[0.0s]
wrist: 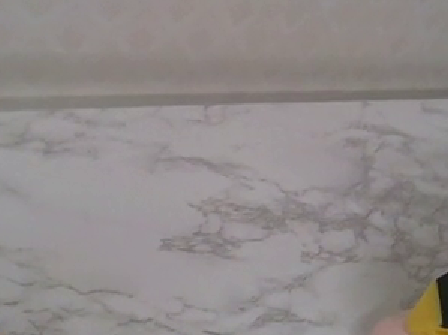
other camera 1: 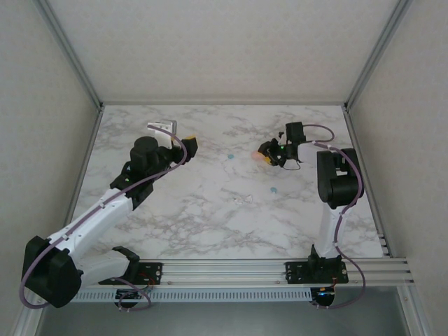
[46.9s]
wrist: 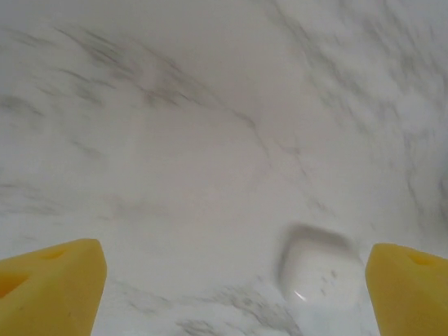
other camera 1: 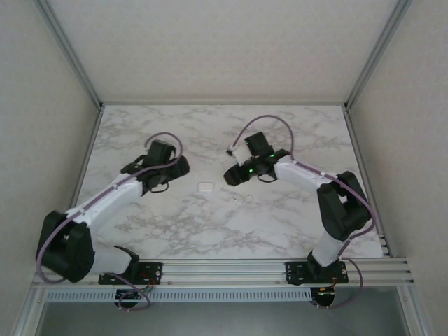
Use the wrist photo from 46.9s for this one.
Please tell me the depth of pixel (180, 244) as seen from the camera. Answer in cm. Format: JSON {"value_cm": 20.2}
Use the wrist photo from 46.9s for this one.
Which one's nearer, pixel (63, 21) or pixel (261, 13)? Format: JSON {"value": "pixel (63, 21)"}
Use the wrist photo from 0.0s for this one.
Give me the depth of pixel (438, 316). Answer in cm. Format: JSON {"value_cm": 38.7}
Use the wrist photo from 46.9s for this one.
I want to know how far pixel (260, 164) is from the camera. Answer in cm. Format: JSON {"value_cm": 21.9}
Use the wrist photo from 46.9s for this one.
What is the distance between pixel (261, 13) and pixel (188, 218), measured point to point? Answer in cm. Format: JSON {"value_cm": 15.1}
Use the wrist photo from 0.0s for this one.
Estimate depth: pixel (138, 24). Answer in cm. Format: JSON {"value_cm": 54.9}
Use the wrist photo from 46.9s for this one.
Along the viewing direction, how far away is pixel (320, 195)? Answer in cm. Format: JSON {"value_cm": 23.3}
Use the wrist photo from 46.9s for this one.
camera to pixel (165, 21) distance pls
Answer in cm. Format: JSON {"value_cm": 20.3}
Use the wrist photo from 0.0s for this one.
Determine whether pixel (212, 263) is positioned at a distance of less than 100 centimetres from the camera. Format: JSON {"value": true}
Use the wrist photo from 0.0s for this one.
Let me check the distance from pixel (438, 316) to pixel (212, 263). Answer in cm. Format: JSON {"value_cm": 16.7}
